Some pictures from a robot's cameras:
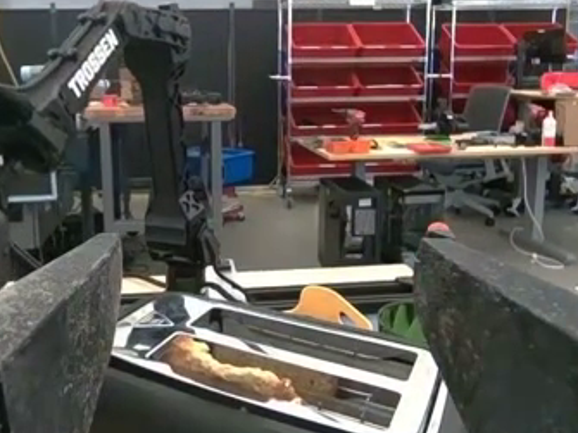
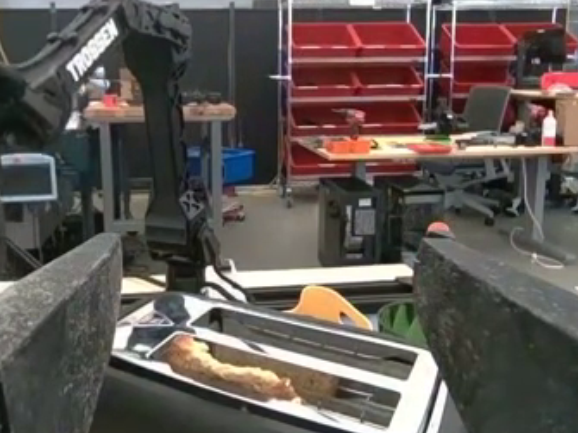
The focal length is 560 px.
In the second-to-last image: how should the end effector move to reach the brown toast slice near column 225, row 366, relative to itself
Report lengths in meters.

That's 0.002 metres left, 0.144 metres down and 0.134 metres forward.

